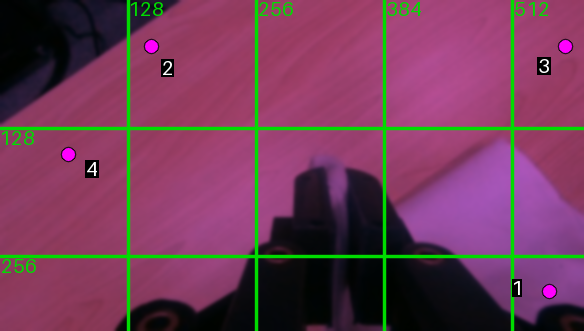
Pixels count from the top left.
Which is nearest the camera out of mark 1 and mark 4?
Mark 1.

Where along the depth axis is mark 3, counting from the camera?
Roughly 23.9 cm.

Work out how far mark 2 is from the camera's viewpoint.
Roughly 31.7 cm.

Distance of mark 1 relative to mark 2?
Roughly 34.6 cm.

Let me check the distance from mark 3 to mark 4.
Roughly 38.9 cm.

